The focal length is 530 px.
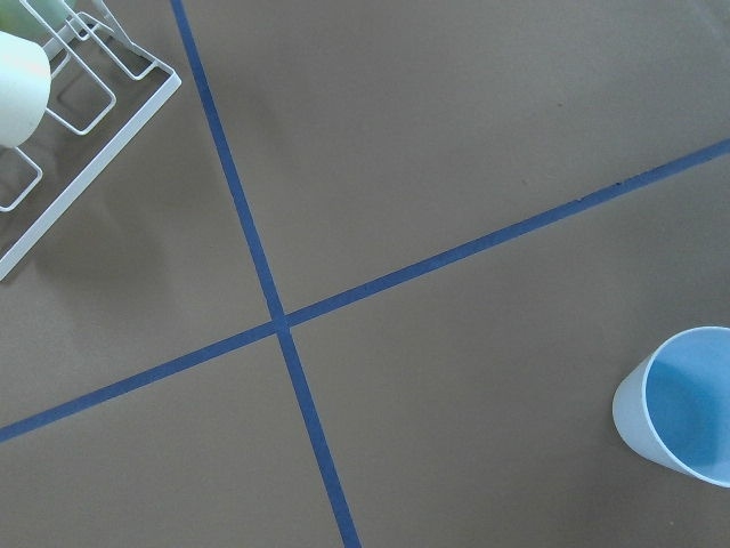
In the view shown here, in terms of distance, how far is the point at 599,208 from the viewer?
0.380m

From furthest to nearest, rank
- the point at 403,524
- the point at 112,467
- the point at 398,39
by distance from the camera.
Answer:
the point at 398,39
the point at 112,467
the point at 403,524

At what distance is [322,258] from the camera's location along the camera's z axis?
0.394 meters

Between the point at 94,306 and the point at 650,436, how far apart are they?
38.1 centimetres

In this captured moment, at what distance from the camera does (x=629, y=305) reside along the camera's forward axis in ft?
1.173

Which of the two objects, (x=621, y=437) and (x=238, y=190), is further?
(x=238, y=190)

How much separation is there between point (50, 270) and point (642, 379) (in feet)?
1.381

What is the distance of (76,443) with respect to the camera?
1.226 feet

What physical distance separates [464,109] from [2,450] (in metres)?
0.427

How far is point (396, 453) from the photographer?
347mm

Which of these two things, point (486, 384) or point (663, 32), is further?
point (663, 32)

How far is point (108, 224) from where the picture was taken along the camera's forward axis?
424mm

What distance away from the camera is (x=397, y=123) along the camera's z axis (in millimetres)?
421

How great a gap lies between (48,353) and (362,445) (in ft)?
0.807

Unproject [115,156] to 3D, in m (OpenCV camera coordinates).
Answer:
(-0.208, -0.100, 0.443)

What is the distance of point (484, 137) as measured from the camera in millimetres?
408

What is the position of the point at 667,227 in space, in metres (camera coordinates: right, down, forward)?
(0.211, -0.034, 0.370)

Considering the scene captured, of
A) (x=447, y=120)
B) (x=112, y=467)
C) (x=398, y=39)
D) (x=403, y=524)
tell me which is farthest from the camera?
(x=398, y=39)

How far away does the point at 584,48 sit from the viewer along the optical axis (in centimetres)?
42.1

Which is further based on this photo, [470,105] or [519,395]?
[470,105]

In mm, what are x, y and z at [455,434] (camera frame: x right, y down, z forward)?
(59, 103, 346)

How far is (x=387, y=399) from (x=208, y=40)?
1.140 feet

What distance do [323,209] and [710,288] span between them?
27.5 cm
